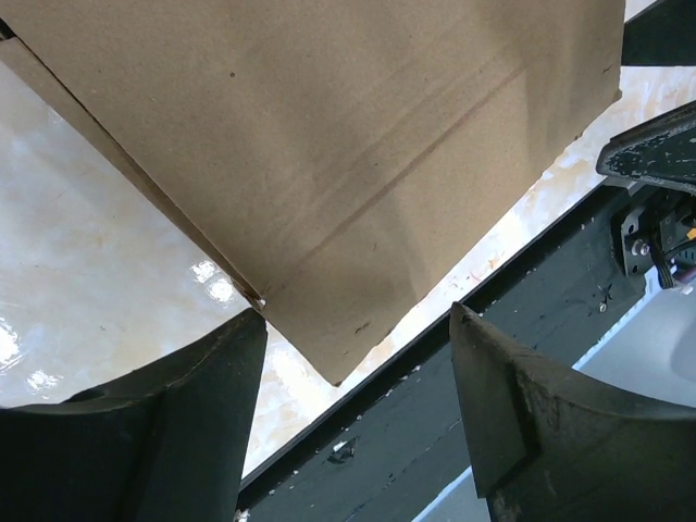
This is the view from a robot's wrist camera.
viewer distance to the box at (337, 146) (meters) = 0.127
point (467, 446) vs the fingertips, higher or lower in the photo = lower
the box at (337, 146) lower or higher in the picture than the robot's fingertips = higher
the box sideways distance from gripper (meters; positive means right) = -0.006
